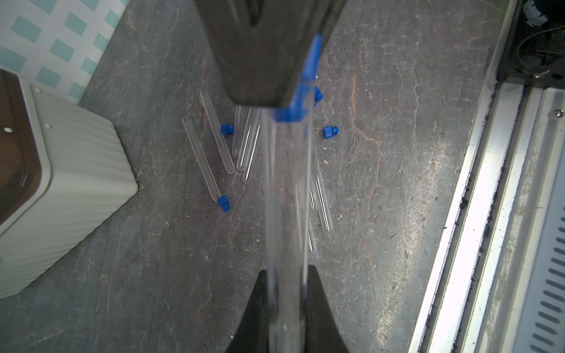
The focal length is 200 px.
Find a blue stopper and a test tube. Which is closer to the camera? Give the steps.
Blue stopper: at (222, 201), depth ≈ 29.6 cm
Test tube: at (212, 118), depth ≈ 34.2 cm
Depths: 29.6 < 34.2
Answer: blue stopper
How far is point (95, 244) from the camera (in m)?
0.352
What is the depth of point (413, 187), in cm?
25.4
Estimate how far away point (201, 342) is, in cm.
28.1
